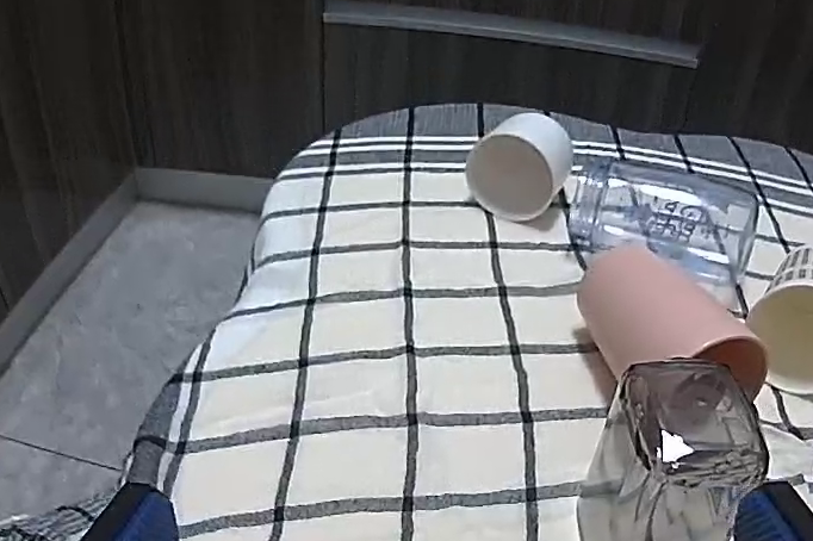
is the white cup near 520,165 thinner than 37 mm across
True or false?
Answer:
false
Hey, which is nearer the camera, the pink cup near 645,310 or the white cup near 520,165?
Answer:
the pink cup
Please compute the straight-line distance between the white cup near 520,165 and the pink cup near 645,310.
Answer:
180 mm
